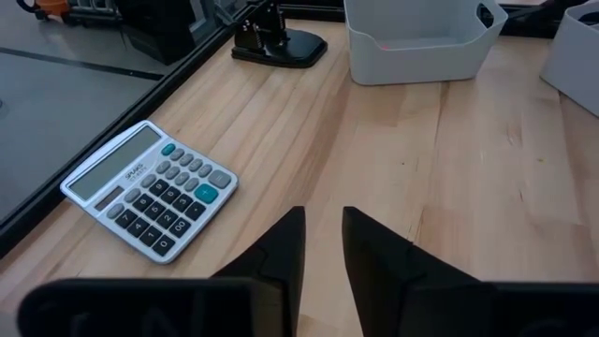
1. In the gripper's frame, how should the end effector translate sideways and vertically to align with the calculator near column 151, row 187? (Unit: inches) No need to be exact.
Left: 7 inches and down: 3 inches
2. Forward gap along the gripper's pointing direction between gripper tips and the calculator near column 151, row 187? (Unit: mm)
198 millimetres
